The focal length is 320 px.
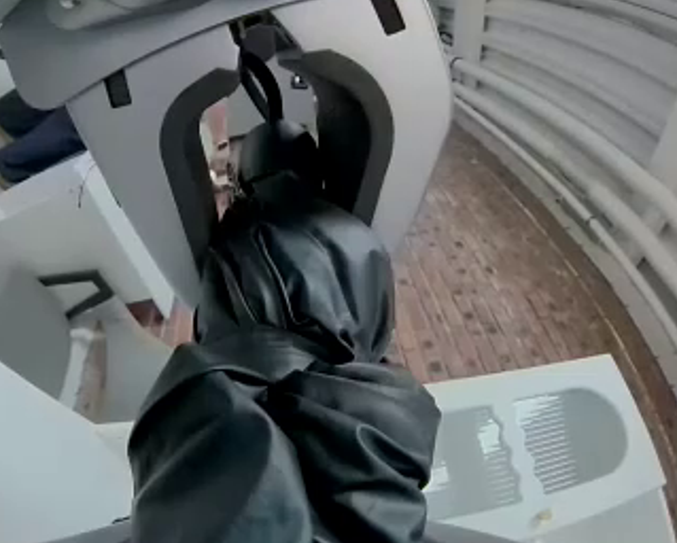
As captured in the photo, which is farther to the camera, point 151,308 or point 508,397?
point 151,308

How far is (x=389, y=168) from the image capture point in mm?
120

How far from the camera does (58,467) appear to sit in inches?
14.58

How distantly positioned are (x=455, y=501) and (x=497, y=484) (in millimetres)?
82

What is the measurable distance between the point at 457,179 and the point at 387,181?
1785 millimetres

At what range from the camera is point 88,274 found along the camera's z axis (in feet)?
2.729

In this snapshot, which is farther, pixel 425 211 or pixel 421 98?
pixel 425 211

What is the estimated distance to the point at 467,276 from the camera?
1.218 metres

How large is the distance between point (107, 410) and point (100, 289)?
394mm

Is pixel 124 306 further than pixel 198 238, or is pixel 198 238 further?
pixel 124 306

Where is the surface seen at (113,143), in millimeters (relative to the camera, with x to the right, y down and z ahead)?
(-72, -47, 92)

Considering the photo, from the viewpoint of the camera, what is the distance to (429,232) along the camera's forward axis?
1406mm

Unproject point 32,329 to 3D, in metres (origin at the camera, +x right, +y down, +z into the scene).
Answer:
(-0.879, 0.120, 0.673)

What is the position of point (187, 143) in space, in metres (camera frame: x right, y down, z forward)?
(-0.050, -0.047, 0.104)

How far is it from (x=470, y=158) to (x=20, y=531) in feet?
7.765

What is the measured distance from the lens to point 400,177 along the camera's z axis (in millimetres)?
122

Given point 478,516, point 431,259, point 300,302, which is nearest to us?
point 300,302

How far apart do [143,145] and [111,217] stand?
922mm

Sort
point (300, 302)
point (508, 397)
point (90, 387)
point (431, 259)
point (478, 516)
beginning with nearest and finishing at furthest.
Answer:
point (300, 302) < point (478, 516) < point (508, 397) < point (90, 387) < point (431, 259)

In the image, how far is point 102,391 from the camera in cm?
80.8

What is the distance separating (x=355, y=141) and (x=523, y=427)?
602mm

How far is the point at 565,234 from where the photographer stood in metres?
1.450

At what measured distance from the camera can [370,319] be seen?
0.363 ft
